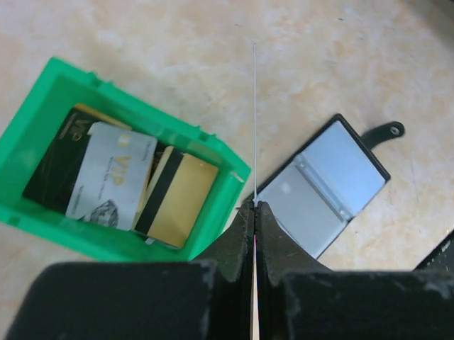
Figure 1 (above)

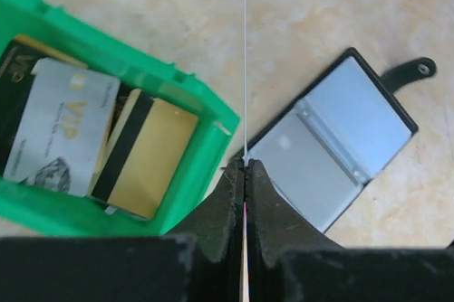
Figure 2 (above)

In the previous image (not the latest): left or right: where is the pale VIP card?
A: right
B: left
B

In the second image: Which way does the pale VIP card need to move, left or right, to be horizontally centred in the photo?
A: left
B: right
B

